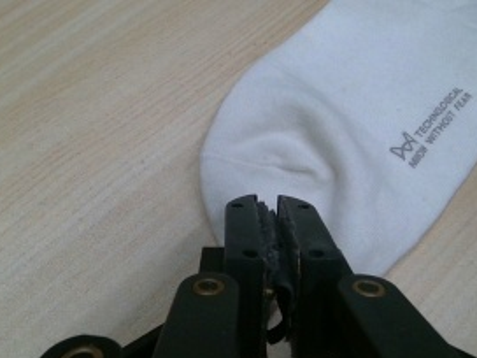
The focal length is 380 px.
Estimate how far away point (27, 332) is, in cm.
10.3
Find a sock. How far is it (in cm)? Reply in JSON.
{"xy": [360, 118], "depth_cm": 13.7}
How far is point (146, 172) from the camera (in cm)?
12.4
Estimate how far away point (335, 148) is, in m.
0.118
